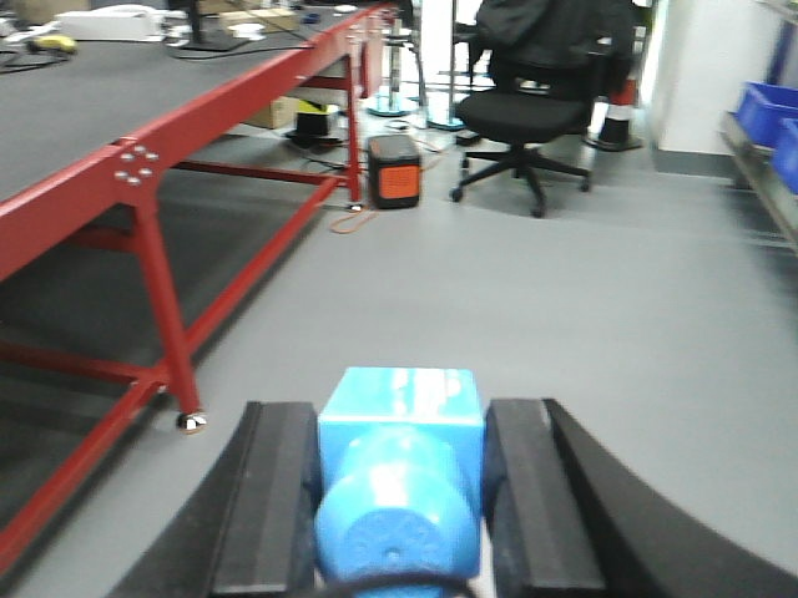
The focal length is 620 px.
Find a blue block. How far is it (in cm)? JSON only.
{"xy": [400, 429], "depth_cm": 10.4}
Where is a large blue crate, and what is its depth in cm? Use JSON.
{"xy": [786, 155], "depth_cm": 205.1}
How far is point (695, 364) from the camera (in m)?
1.801
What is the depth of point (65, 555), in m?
1.338
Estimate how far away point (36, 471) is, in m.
1.526
